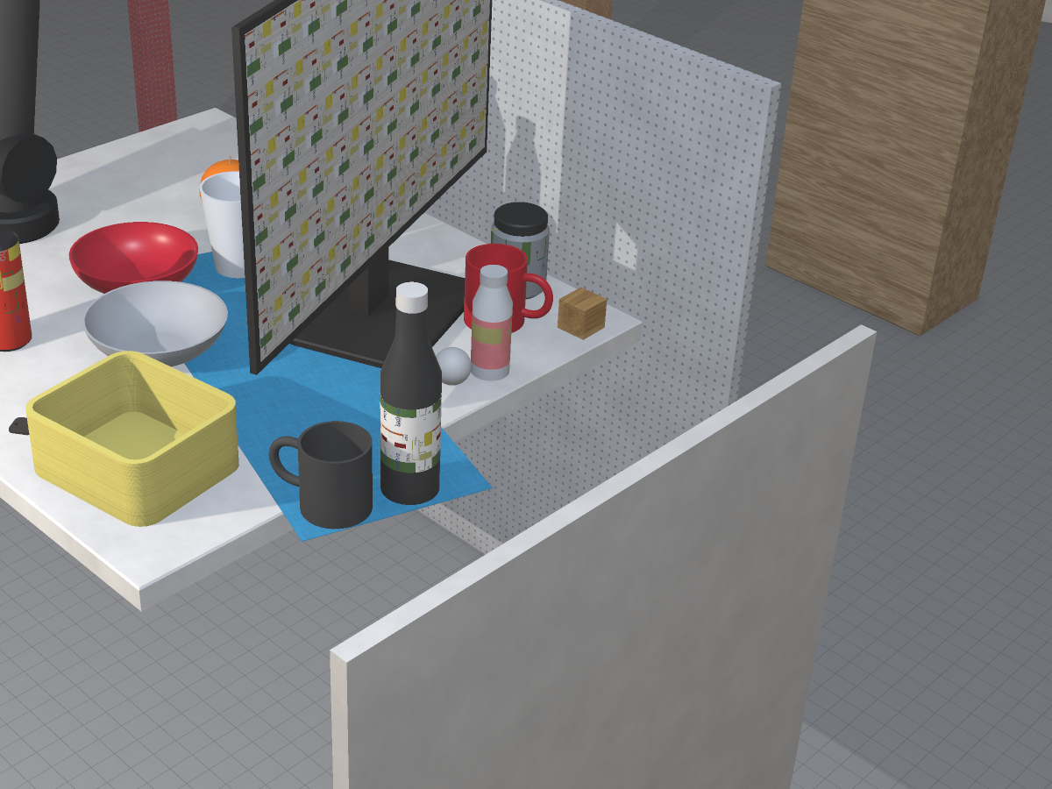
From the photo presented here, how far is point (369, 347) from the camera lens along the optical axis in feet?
6.17

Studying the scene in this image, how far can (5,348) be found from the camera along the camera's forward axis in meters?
1.85

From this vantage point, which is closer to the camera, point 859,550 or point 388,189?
point 388,189

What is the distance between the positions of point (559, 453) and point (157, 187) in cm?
71.4

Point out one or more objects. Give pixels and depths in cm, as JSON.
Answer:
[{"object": "cube", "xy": [581, 313], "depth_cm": 192.1}, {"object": "monitor", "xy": [351, 162], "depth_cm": 176.7}]

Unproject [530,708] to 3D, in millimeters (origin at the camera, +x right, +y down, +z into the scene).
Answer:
(4, 293, 1538)

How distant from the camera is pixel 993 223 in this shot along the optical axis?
3416 millimetres

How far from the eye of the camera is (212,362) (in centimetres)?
185.9

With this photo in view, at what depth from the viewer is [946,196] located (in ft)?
10.53

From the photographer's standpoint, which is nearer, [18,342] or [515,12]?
[18,342]

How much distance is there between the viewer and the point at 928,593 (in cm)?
269.5

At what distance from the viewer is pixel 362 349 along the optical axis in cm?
187.8

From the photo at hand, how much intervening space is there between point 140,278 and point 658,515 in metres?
0.78

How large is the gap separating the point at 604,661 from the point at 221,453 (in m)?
0.43

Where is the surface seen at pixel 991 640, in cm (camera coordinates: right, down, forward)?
(73.4, 38.8, 260.6)

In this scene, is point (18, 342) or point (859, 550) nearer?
point (18, 342)

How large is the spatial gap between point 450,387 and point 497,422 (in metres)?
0.73

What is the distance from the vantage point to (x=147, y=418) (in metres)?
1.76
